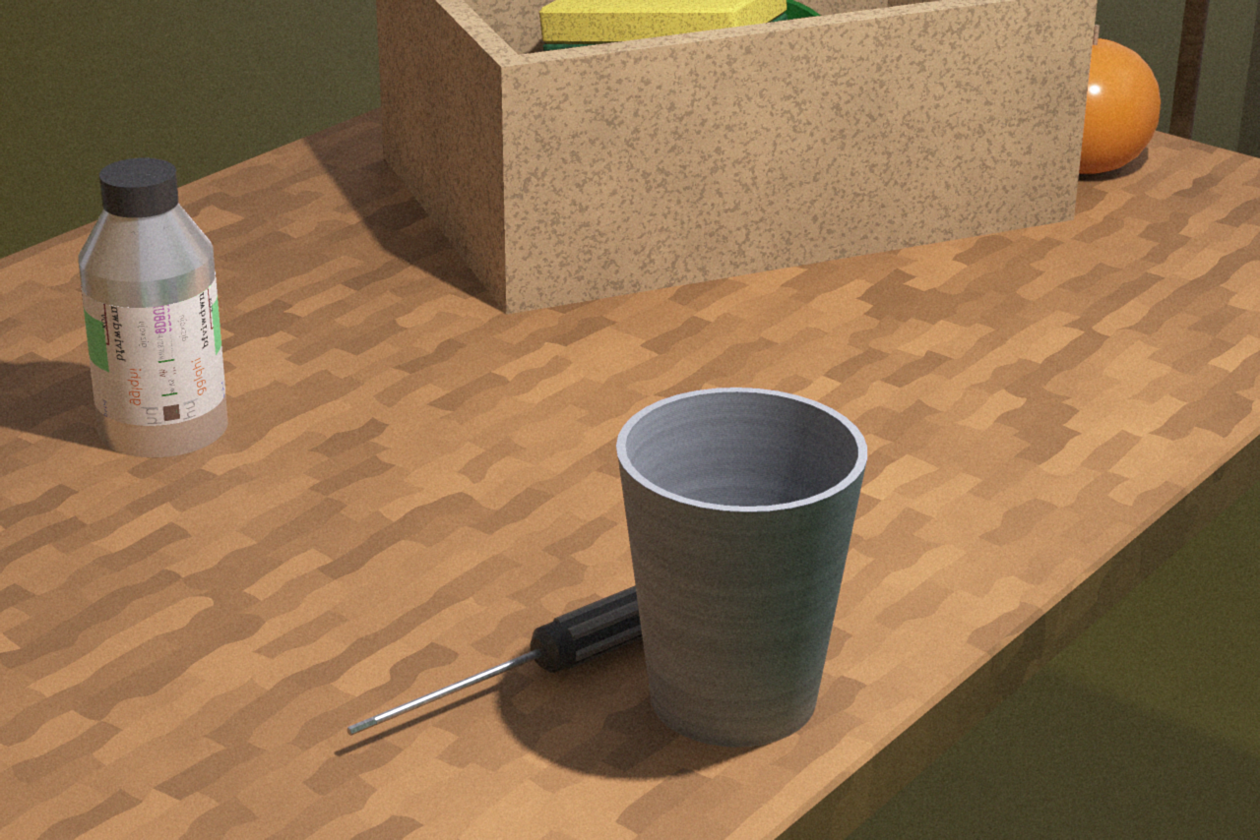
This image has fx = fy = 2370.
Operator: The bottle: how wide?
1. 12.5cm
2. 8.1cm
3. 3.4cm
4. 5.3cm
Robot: 4
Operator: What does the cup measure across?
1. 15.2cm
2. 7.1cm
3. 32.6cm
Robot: 2
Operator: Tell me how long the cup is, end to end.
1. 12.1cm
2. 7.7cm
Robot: 1
